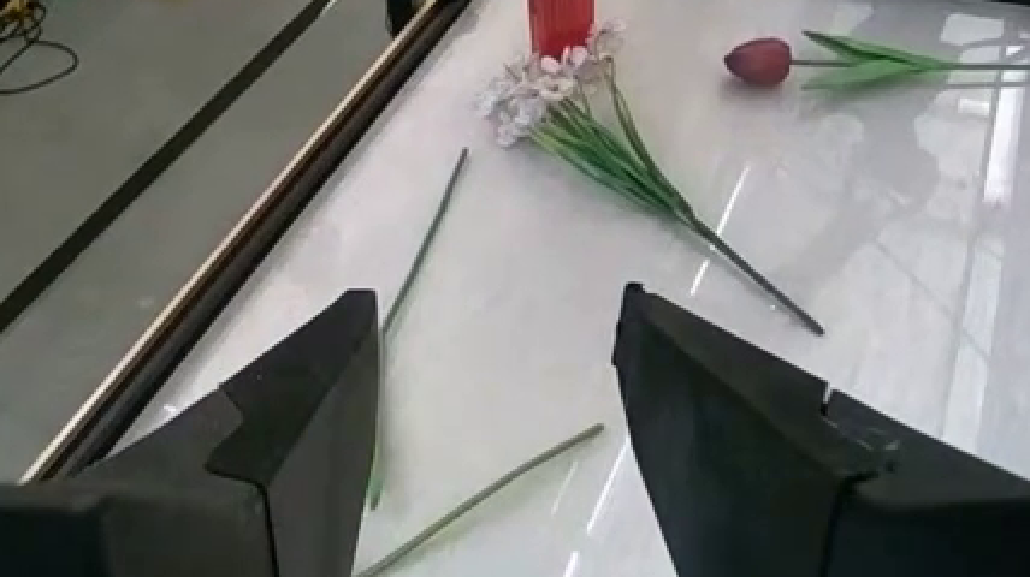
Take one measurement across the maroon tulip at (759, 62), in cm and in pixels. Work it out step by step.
Actual size ≈ 4.6 cm
Opposite edges: (725, 62), (790, 62)
Size in the image = 790 - 725 = 65 px
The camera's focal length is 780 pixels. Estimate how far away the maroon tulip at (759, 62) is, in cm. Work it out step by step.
Depth = focal length * actual size / size in the image = 780 * 4.6 / 65 = 55.2 cm
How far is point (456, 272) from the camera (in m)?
0.519
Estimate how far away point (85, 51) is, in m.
2.325
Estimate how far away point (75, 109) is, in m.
2.145
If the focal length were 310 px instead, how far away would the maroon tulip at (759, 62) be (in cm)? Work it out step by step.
Depth = focal length * actual size / size in the image = 310 * 4.6 / 65 = 21.9 cm
